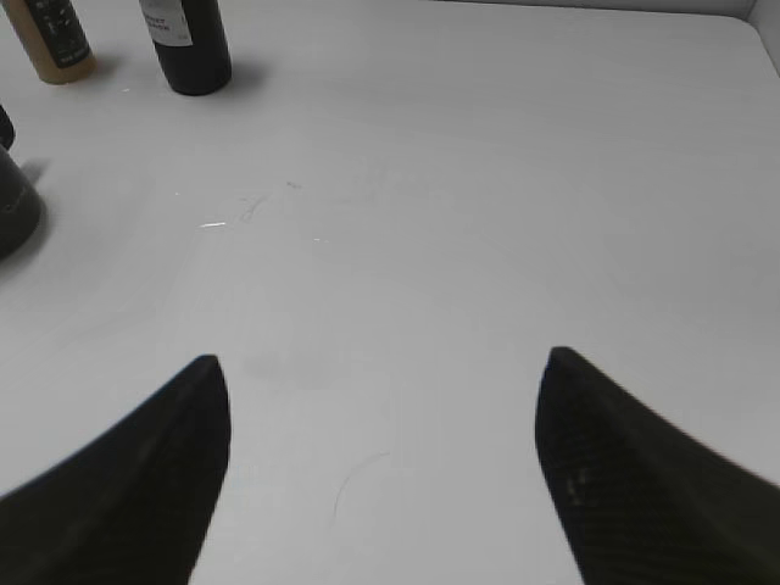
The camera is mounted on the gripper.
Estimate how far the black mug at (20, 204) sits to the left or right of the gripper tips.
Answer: 0.243 metres to the left
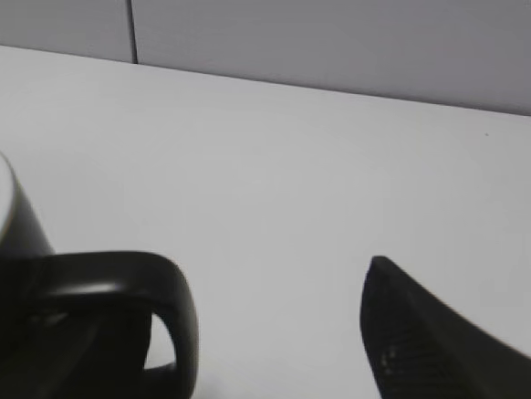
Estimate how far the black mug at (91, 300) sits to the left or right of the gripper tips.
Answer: 0.031 metres to the left
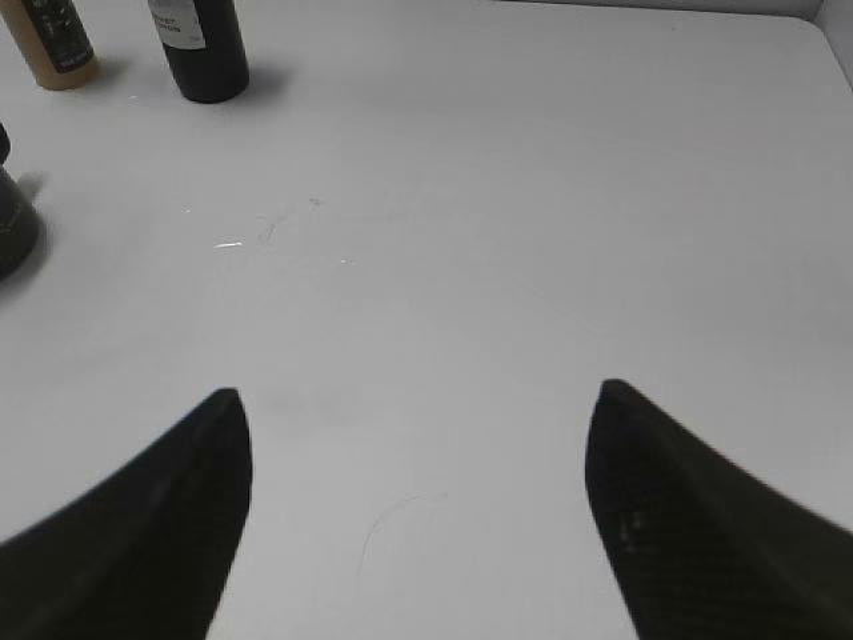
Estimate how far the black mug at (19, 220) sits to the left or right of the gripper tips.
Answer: 0.245 metres to the left
